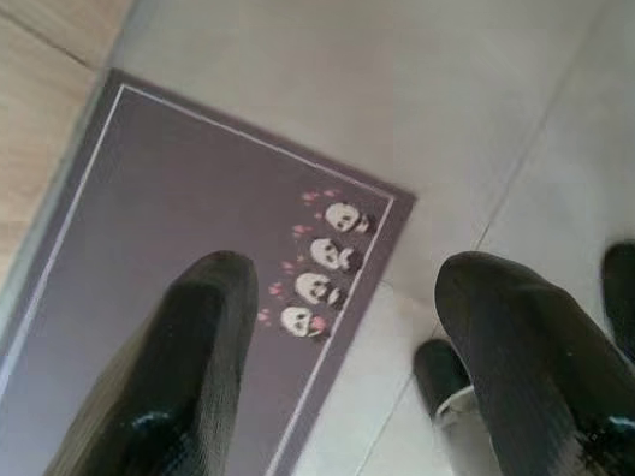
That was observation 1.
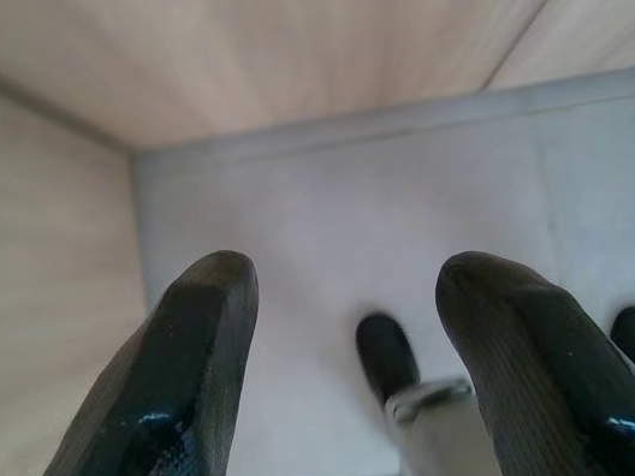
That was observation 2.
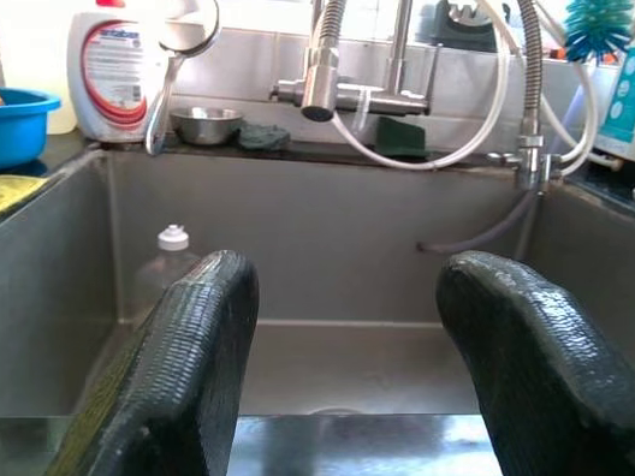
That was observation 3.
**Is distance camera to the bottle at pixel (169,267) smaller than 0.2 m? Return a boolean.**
False

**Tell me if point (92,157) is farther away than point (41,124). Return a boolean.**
True

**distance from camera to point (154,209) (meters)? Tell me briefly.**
About 0.553 m from the camera.

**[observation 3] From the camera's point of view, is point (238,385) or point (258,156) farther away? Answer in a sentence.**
That's point (258,156).

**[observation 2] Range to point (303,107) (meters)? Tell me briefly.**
Close to 0.596 m.

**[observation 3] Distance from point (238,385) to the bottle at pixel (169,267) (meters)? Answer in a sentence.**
It comes to 0.412 m.

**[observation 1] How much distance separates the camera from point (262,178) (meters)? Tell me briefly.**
Around 0.679 m.

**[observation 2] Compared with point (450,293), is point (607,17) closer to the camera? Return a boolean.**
False

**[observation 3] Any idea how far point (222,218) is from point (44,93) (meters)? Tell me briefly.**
Roughly 0.217 m in a straight line.

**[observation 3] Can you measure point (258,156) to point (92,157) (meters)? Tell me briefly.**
~0.171 m

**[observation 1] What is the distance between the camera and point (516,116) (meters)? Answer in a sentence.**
Point (516,116) sits about 0.628 m away.

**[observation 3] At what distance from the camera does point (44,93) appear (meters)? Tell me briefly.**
0.457 m.

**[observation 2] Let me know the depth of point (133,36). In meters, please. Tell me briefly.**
Estimated at 0.367 m.

